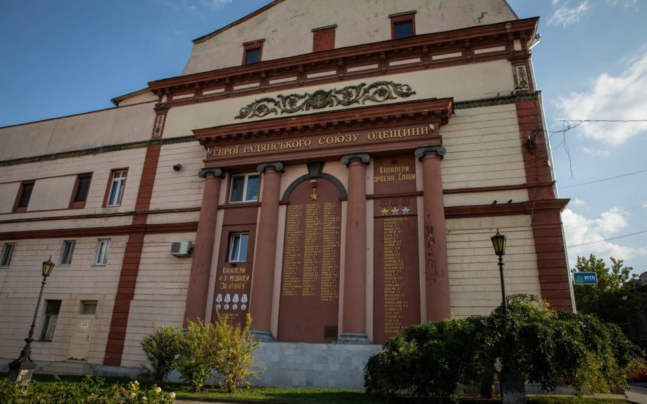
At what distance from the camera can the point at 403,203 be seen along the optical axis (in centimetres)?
1655

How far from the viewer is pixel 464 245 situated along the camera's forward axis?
50.6 ft

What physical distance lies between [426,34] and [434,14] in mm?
1988

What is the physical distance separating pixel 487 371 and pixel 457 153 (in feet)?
32.1

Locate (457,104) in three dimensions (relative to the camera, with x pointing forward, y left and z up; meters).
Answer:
(17.47, -5.42, 3.97)

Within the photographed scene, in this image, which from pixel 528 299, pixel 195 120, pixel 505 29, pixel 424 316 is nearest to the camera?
pixel 528 299

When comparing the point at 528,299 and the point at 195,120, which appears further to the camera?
the point at 195,120

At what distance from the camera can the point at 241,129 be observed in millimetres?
19047

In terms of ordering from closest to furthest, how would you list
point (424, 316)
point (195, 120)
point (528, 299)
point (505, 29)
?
point (528, 299), point (424, 316), point (505, 29), point (195, 120)

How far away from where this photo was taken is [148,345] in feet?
44.5

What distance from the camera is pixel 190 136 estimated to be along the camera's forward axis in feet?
69.2

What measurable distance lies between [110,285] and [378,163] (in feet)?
42.8

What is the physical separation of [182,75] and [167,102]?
1598mm

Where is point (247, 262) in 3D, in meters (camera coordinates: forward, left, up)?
(17.64, 3.10, -2.47)

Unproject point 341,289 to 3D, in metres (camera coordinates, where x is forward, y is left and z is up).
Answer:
(15.94, -0.66, -3.25)

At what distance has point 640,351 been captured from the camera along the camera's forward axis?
372 inches

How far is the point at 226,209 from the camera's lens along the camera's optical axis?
18.9m

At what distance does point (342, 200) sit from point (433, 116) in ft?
15.9

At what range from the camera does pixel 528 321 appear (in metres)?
9.16

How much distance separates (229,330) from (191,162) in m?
10.4

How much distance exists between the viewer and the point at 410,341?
10.3 metres

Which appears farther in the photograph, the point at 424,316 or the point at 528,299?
the point at 424,316

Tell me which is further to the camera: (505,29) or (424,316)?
(505,29)
